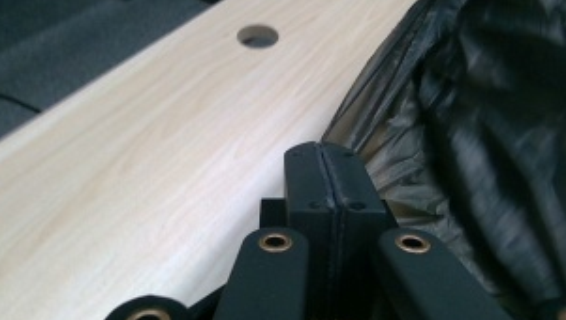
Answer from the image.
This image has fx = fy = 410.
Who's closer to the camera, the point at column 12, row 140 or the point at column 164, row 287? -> the point at column 164, row 287
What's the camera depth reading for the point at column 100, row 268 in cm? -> about 29.4 centimeters
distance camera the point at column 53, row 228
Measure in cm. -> about 31.1 centimeters
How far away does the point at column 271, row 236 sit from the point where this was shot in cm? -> about 7.5 centimeters
